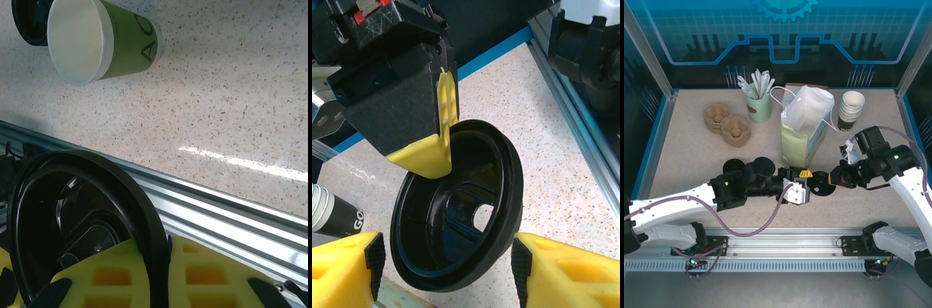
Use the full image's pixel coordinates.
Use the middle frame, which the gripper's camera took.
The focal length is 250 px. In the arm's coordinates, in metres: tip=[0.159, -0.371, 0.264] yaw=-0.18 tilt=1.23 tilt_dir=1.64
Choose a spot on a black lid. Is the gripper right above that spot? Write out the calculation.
Black lid: at (459, 205)
Going straight down, the gripper lands at: (474, 259)
Offset right in the picture ~ -0.019 m
Offset up in the picture ~ 0.039 m
Picture right, in the arm's axes = (cos(yaw), sin(yaw)) = (cos(-0.18), sin(-0.18)) = (0.984, -0.179)
Picture up, in the arm's axes = (-sin(yaw), cos(yaw)) = (0.179, 0.984)
Move = offset right * picture right + offset up * picture up = -0.019 * (0.984, -0.179) + 0.039 * (0.179, 0.984) = (-0.012, 0.042) m
New position = tip + move = (0.159, -0.371) + (-0.012, 0.042) = (0.147, -0.329) m
Distance to move = sqrt((-0.012)**2 + 0.042**2) = 0.044 m
Lined up (within 0.02 m)? 0.044 >= 0.02, so no
